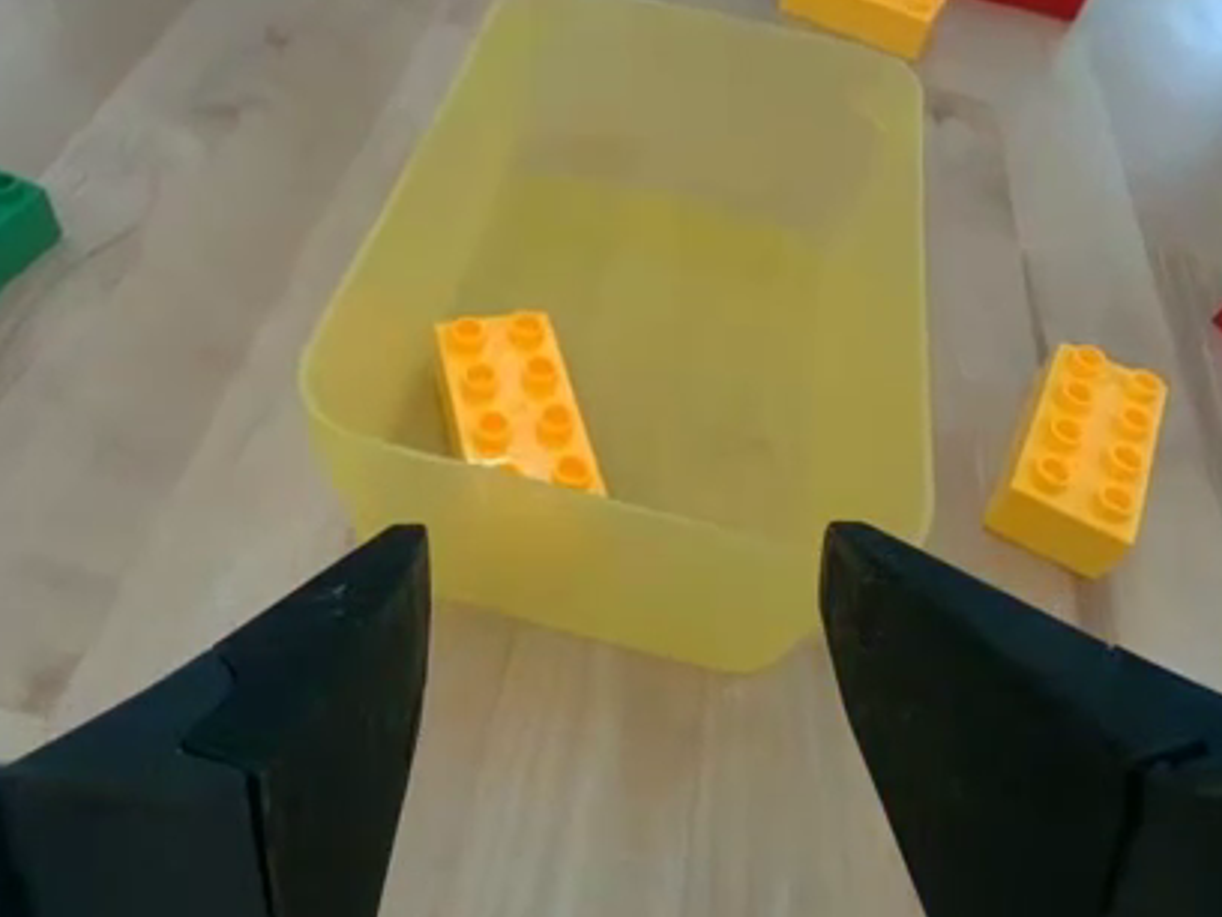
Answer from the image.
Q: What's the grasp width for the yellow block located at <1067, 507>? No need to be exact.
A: Roughly 3 centimetres
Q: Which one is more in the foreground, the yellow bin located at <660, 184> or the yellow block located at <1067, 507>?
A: The yellow block
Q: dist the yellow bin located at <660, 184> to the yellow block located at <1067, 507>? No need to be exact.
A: Roughly 16 centimetres
